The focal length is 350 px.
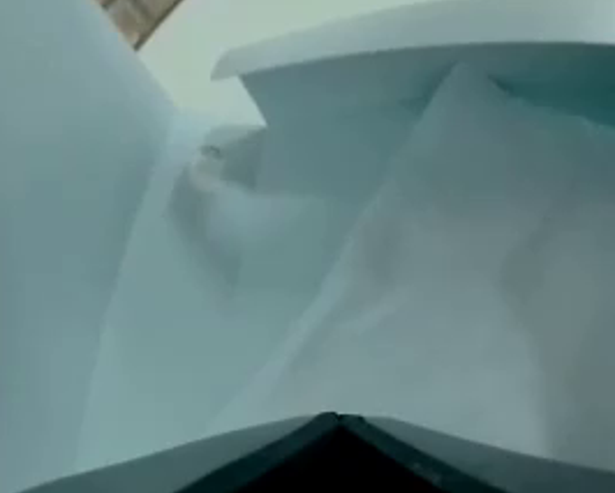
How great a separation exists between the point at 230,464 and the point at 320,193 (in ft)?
0.44

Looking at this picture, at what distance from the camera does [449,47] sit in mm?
125

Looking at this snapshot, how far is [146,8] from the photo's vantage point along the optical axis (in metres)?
0.36

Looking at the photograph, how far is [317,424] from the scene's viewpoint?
9.5 centimetres

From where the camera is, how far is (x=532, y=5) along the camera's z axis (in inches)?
4.53

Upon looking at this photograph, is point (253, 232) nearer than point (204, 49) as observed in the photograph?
Yes

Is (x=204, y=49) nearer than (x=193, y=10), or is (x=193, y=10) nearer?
(x=204, y=49)

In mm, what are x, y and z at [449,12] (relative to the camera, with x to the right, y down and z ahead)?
(60, -102, 129)

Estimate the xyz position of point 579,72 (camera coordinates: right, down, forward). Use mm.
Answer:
(110, -72, 112)

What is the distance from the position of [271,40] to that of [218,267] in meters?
0.12

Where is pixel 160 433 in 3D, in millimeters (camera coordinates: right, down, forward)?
(-77, 97, 163)

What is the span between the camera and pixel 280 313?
0.17 meters

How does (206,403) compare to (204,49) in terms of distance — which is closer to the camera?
(206,403)

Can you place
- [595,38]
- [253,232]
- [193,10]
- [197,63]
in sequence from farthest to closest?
[193,10] → [197,63] → [253,232] → [595,38]

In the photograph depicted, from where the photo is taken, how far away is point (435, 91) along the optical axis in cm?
15.1

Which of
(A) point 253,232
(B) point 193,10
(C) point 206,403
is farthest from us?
(B) point 193,10

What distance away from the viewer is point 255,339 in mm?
164

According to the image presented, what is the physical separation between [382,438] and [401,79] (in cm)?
14.6

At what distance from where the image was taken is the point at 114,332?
19.8 centimetres

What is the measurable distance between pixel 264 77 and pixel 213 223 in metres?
0.09

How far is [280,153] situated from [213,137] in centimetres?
6.3

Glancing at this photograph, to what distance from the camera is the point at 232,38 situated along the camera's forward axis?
0.29 metres

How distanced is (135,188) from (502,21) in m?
0.23
